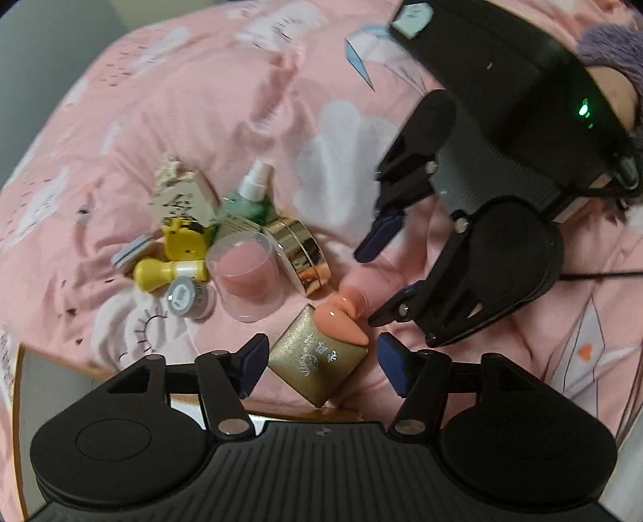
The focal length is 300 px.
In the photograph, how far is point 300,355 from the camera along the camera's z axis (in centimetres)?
21.4

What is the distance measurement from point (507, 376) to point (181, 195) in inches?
12.10

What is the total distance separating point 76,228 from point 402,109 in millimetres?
405

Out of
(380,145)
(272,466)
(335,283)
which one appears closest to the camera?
(272,466)

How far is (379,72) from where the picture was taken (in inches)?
8.33

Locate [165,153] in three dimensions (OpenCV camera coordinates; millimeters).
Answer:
(-178, -130, 290)

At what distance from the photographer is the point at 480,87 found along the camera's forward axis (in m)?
0.062

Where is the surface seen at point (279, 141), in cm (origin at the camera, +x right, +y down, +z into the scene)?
(-3.7, -10.9, 24.2)

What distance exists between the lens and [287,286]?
0.264m

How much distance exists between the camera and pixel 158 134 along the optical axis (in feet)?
0.937

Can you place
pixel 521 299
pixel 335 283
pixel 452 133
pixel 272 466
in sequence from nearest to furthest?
pixel 272 466, pixel 521 299, pixel 452 133, pixel 335 283

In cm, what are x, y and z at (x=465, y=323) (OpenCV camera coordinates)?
(7.0, 2.7, 13.4)

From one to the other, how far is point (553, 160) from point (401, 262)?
19.0cm

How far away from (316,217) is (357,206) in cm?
3.7

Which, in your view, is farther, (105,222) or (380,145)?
(105,222)

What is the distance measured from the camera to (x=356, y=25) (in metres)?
0.223

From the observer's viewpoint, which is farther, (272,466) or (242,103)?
(242,103)

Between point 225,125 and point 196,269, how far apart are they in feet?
0.488

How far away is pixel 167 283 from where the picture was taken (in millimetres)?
304

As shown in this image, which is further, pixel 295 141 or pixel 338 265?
pixel 338 265

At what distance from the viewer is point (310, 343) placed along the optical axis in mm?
215

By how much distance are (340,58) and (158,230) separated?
26.6cm

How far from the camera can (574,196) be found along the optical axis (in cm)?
8.2
